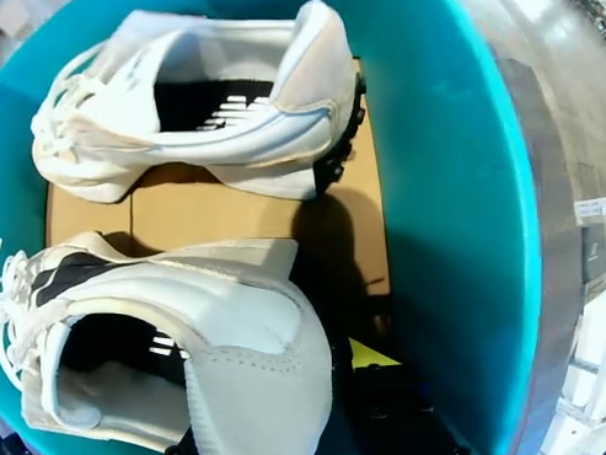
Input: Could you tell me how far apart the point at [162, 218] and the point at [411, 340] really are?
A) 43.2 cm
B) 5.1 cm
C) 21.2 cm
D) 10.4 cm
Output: C)
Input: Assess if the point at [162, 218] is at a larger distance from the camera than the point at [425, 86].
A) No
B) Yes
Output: B)
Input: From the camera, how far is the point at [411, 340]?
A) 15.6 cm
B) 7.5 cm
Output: A)
